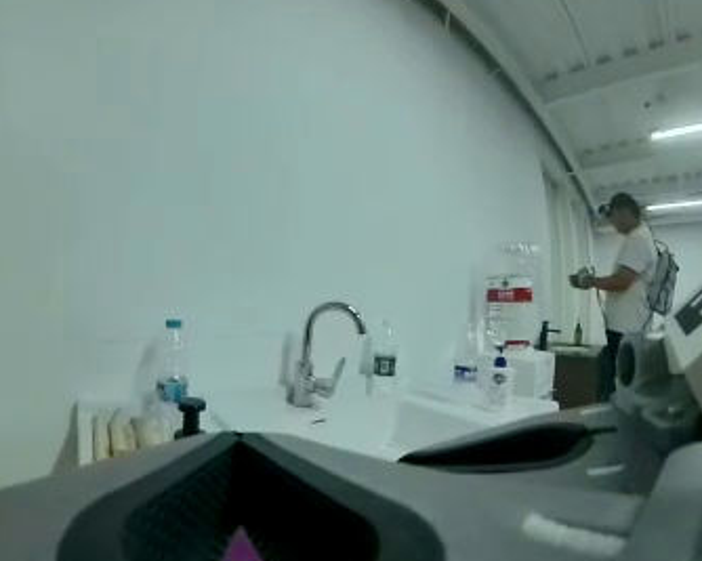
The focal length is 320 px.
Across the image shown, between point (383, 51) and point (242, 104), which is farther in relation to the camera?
point (383, 51)

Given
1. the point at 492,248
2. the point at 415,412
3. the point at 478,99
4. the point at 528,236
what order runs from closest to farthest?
the point at 415,412
the point at 492,248
the point at 478,99
the point at 528,236

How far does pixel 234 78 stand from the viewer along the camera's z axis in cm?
70.8

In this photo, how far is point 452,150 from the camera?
1.546 metres

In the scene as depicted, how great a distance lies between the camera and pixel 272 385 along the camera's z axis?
760mm

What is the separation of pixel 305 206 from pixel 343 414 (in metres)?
0.553

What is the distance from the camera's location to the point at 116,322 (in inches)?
19.51

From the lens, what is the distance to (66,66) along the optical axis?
1.328ft

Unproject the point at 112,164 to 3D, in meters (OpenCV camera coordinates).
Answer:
(-0.464, -0.243, 0.491)

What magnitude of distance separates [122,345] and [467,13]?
2.412 metres

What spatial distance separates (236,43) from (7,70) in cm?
59.5

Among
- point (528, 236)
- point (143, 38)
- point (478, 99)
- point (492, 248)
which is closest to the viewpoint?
point (143, 38)

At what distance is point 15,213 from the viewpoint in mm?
353

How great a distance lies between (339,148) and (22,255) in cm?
89.9

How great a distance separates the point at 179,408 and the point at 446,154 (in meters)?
1.520

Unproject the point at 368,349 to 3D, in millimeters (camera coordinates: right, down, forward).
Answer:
(60, 216, 1018)

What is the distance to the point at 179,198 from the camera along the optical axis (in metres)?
0.599

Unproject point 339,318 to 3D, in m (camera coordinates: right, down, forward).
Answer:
(-0.031, 0.109, 0.933)

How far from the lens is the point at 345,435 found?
763 mm

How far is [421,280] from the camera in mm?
1249

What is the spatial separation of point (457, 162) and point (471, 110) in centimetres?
54.5

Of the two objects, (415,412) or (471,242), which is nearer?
(415,412)

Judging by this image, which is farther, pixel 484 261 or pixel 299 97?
pixel 484 261
